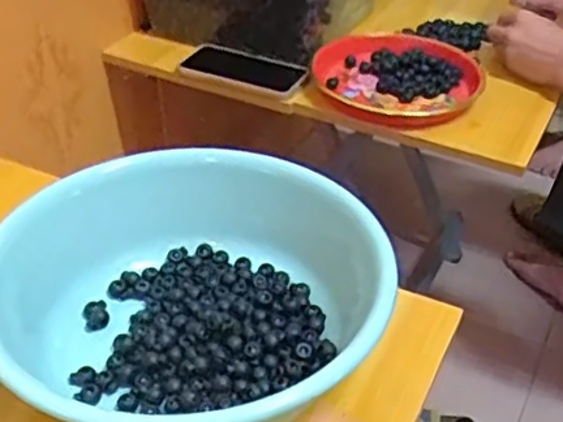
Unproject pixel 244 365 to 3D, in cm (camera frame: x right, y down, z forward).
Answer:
(-2.9, 11.9, 55.6)

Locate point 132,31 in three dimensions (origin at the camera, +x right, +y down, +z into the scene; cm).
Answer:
(-21.1, -25.3, 106.4)

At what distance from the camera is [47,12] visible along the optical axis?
3.009 ft

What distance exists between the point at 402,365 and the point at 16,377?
13.26 inches

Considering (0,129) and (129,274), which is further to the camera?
(0,129)

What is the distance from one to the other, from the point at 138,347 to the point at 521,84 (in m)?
0.637

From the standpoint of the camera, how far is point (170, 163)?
63.2cm

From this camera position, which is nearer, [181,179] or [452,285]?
[181,179]

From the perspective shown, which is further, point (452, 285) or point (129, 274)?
point (452, 285)

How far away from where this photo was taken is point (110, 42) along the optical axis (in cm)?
102.7

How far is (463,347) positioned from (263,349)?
0.767m

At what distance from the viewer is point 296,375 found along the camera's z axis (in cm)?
54.7

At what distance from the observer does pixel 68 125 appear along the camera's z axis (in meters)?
1.012

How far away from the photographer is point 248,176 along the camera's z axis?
2.111 feet

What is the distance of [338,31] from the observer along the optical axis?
124.9cm

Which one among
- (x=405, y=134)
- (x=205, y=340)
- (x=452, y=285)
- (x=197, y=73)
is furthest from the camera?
(x=452, y=285)

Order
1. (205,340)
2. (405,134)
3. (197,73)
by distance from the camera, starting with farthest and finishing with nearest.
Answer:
(197,73) > (405,134) > (205,340)

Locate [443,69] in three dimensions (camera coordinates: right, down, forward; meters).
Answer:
(0.211, -0.182, 0.955)

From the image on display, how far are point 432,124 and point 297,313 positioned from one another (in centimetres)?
36.3

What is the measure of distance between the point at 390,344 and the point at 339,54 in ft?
1.523

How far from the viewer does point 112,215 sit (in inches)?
24.63

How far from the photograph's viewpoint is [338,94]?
36.17 inches

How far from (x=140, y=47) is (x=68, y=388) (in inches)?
23.72
